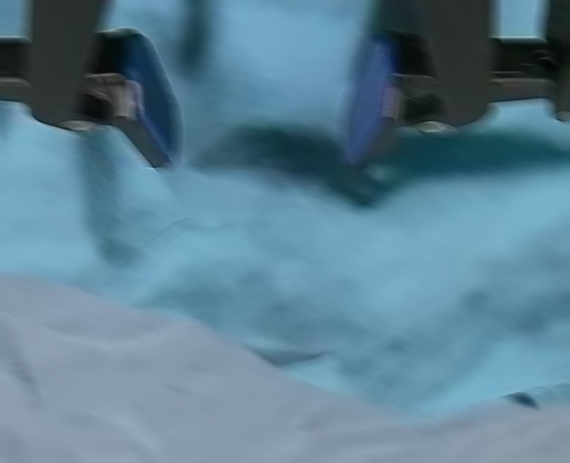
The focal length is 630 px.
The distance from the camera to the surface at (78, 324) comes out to 36.7 centimeters.
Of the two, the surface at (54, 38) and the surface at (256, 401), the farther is the surface at (256, 401).
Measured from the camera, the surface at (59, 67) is 7.9 centimeters away.
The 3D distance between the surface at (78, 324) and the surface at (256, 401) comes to 15.6 centimeters.
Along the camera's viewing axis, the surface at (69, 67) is 7.9 centimeters out.
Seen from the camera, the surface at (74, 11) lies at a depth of 6.7 centimeters.
